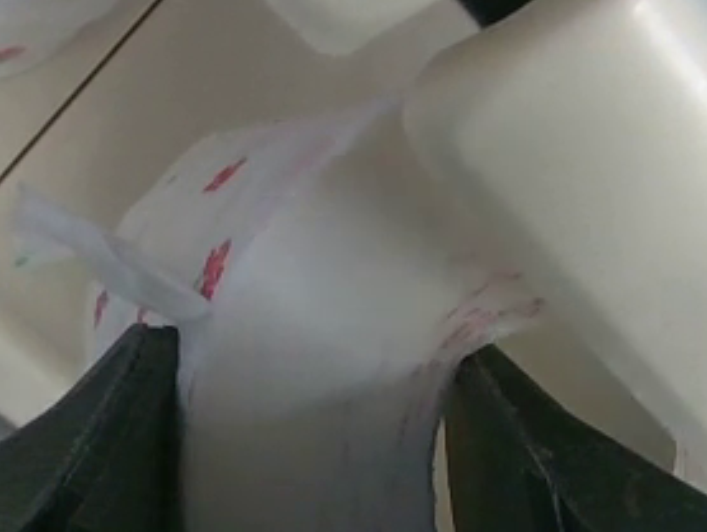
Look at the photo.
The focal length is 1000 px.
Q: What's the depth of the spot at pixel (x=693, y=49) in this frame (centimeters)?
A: 8.1
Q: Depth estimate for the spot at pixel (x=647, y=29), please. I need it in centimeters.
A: 7.8
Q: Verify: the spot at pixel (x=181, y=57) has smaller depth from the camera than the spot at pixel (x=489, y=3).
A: no
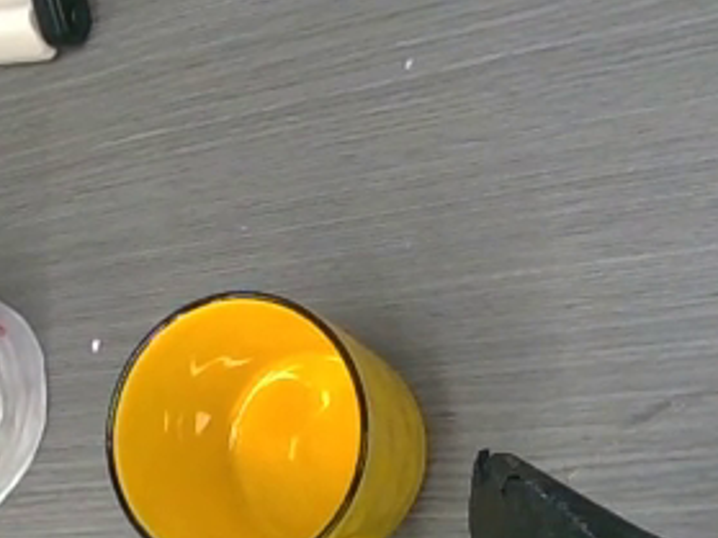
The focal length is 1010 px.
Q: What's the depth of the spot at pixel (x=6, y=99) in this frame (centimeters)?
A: 47.0
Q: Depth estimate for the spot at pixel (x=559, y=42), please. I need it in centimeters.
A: 39.2
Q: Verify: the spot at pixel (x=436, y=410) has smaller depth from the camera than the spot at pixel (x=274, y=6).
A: yes
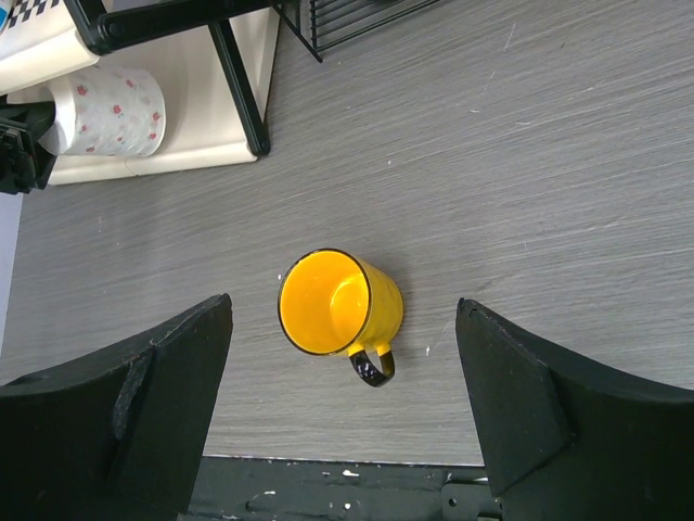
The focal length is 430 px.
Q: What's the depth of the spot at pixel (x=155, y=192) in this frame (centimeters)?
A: 60.5
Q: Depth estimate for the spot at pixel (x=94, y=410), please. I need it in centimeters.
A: 7.2
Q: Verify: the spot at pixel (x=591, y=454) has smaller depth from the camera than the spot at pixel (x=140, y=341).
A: yes
